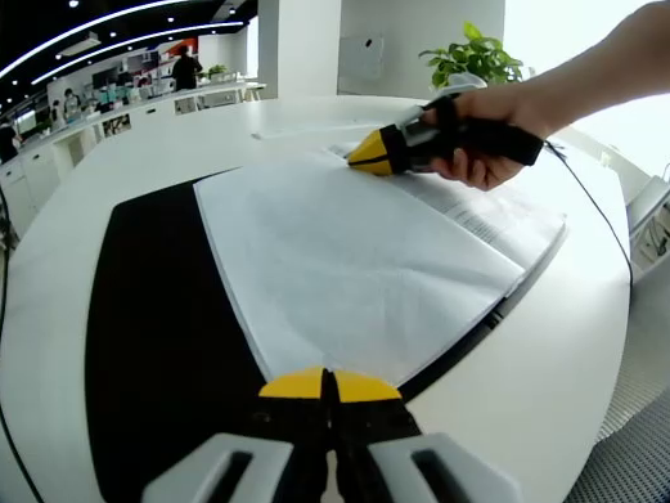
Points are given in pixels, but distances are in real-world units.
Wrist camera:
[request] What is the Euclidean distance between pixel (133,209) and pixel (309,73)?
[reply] about 284.8 centimetres
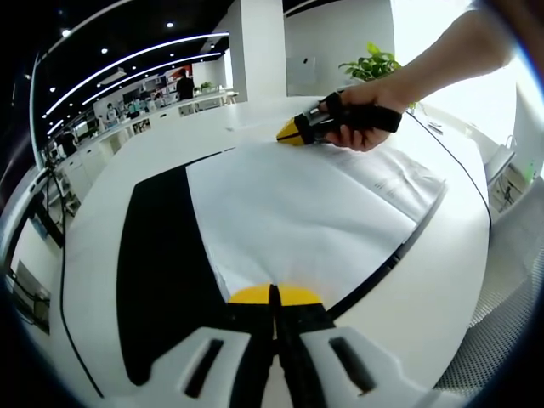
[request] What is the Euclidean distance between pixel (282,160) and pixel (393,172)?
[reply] about 16.9 centimetres
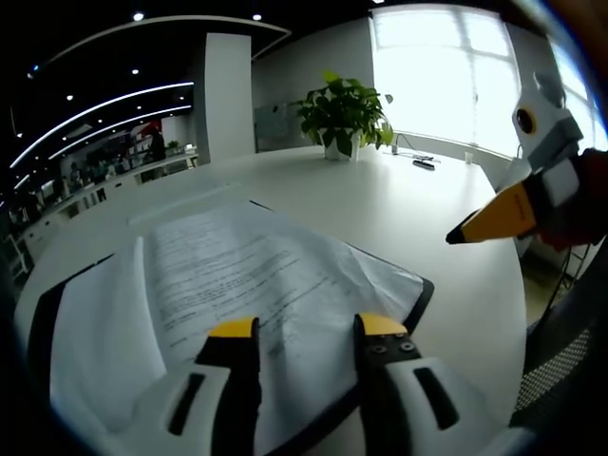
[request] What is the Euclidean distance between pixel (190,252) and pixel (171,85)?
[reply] about 542.3 centimetres
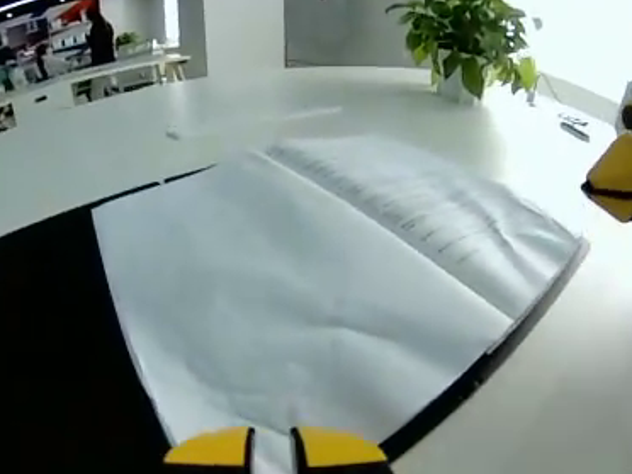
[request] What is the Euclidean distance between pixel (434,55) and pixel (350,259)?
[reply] about 76.6 centimetres
